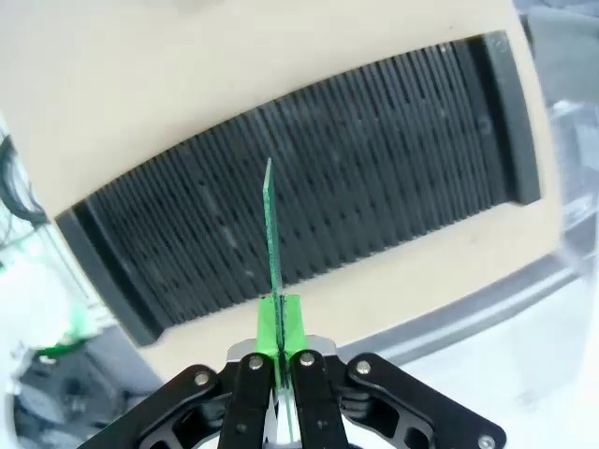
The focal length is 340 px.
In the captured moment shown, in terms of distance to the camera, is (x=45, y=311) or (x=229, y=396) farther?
(x=45, y=311)

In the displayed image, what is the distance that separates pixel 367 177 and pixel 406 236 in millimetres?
76

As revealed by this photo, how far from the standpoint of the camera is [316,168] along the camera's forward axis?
30.3 centimetres

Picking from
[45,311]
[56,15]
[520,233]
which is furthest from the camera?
[45,311]

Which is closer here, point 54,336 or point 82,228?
point 82,228

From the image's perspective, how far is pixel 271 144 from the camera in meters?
0.294

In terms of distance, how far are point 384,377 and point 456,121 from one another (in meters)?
0.272

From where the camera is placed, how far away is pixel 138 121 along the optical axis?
297 mm

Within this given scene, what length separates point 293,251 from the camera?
0.335m

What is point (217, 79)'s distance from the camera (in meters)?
0.287

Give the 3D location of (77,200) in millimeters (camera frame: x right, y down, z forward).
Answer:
(-255, -35, 324)

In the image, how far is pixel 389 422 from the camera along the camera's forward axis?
9.1cm

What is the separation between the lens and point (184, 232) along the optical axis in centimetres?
32.2

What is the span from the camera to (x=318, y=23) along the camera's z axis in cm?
27.0

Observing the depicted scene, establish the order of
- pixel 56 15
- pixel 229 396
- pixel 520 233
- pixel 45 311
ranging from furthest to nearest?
pixel 45 311 > pixel 520 233 > pixel 56 15 > pixel 229 396

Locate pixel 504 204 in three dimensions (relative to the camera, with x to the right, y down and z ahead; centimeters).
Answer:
(23.7, -3.2, 34.5)

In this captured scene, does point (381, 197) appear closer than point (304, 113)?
No

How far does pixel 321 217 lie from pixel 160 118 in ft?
0.611

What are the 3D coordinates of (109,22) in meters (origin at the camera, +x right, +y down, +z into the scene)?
(-0.195, -0.211, 0.255)

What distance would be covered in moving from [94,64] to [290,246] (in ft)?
0.927

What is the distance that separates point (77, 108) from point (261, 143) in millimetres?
209

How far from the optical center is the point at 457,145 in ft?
0.969

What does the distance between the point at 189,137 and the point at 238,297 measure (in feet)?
0.568
